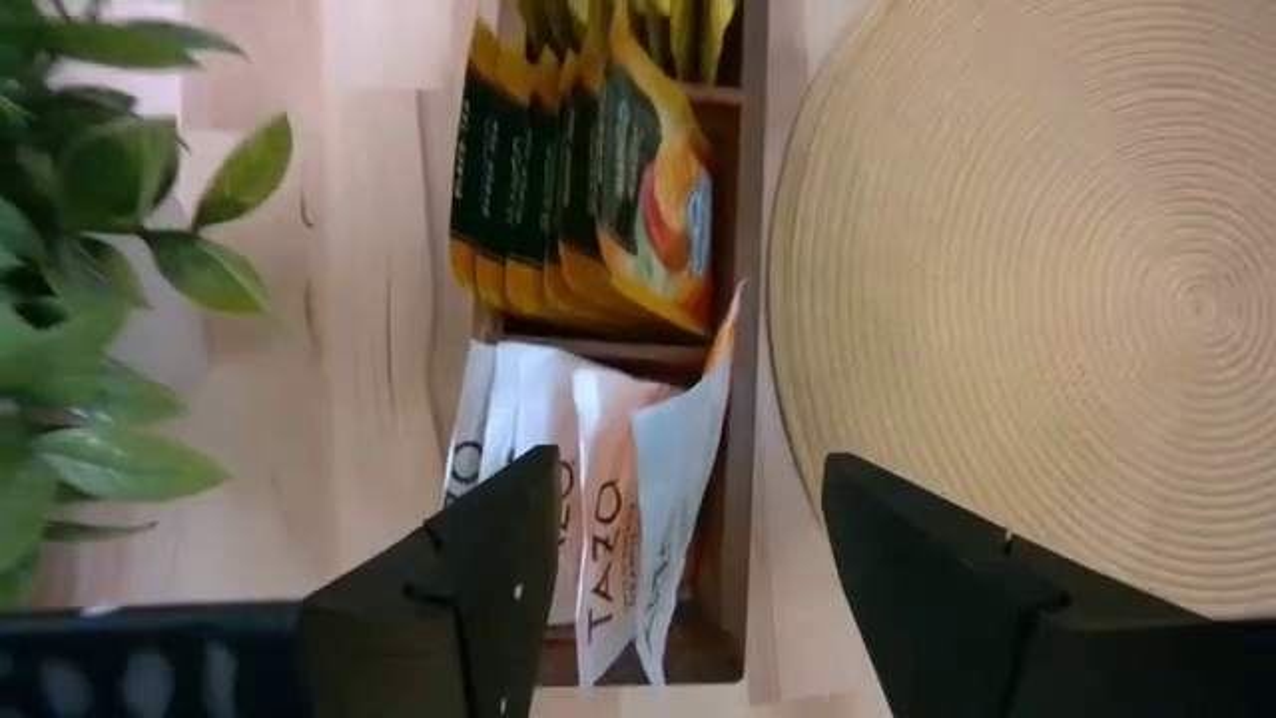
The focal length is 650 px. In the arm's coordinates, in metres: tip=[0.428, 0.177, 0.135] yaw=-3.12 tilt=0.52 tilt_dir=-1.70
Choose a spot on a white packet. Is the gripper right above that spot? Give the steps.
White packet: pixel (609, 391)
Where the gripper would land: (674, 477)
Offset right in the picture ≈ -0.015 m
Offset up in the picture ≈ 0.020 m
Picture right, in the arm's axes = (cos(yaw), sin(yaw)) = (cos(-3.12), sin(-3.12)) = (-1.000, -0.022)
Picture up, in the arm's axes = (-sin(yaw), cos(yaw)) = (0.022, -1.000)
Move = offset right × picture right + offset up × picture up = -0.015 × (-1.000, -0.022) + 0.020 × (0.022, -1.000) = (0.015, -0.020) m
New position = tip + move = (0.428, 0.177) + (0.015, -0.020) = (0.443, 0.157) m
Length of the move = √(0.015² + (-0.020)²) = 0.025 m
Lined up (within 0.02 m)? 0.025 ≥ 0.02, so no
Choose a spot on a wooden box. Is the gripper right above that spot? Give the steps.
Wooden box: pixel (662, 358)
Where the gripper would land: (674, 477)
Offset right in the picture ≈ 0.000 m
Offset up in the picture ≈ 0.032 m
Picture right, in the arm's axes = (cos(yaw), sin(yaw)) = (cos(-3.12), sin(-3.12)) = (-1.000, -0.022)
Picture up, in the arm's axes = (-sin(yaw), cos(yaw)) = (0.022, -1.000)
Move = offset right × picture right + offset up × picture up = 0.000 × (-1.000, -0.022) + 0.032 × (0.022, -1.000) = (0.001, -0.032) m
New position = tip + move = (0.428, 0.177) + (0.001, -0.032) = (0.429, 0.145) m
Length of the move = √(0.001² + (-0.032)²) = 0.032 m
Lined up (within 0.02 m)? 0.032 ≥ 0.02, so no
